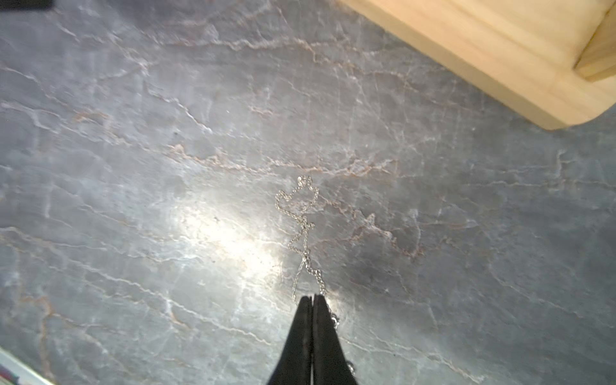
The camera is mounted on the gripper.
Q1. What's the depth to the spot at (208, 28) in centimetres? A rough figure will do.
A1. About 13 cm.

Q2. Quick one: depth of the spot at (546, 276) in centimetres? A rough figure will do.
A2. About 13 cm.

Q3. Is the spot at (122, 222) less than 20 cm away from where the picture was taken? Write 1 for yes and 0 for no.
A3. 1

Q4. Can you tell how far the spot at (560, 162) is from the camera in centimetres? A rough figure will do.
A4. About 12 cm.

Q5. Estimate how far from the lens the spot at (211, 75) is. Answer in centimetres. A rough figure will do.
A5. About 13 cm.

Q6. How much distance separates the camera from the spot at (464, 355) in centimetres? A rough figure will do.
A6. About 13 cm.

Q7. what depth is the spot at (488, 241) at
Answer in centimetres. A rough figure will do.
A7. About 13 cm.

